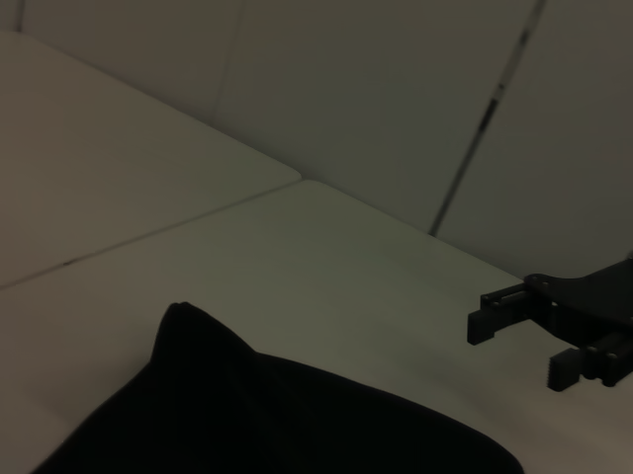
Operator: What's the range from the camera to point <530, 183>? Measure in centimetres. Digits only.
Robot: 73.8
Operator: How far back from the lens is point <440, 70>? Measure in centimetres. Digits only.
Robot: 73.9
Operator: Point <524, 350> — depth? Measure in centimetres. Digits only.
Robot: 59.5
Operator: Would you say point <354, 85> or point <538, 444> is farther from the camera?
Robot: point <354, 85>
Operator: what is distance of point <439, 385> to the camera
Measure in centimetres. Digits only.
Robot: 49.1
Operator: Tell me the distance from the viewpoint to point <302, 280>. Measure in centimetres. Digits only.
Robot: 56.9
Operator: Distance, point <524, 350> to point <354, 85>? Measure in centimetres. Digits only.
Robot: 39.5
